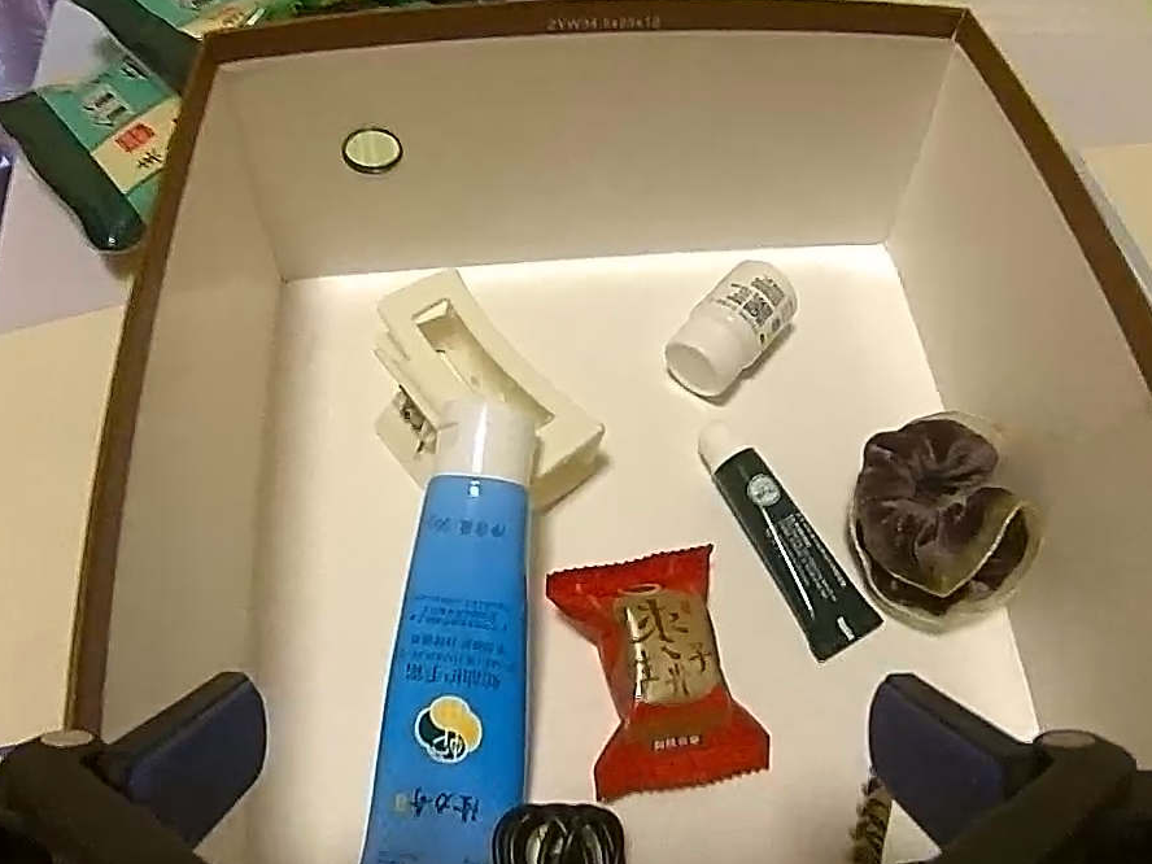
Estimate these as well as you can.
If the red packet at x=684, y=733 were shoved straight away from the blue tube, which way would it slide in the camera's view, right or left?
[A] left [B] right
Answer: [B]
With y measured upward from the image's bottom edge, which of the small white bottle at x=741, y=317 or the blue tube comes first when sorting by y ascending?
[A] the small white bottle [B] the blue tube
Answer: [B]
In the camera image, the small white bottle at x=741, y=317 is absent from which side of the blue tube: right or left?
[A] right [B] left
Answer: [B]
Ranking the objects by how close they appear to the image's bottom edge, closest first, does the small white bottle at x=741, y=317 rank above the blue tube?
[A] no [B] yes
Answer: [A]
